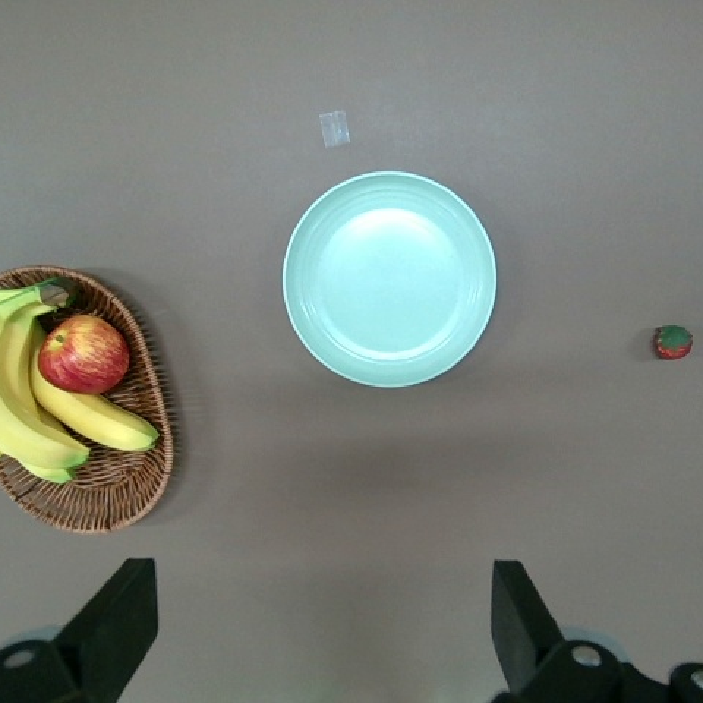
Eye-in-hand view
the round mint-green plate at (388, 270)_width = 196 mm
the round mint-green plate at (388, 270) observed depth = 539 mm
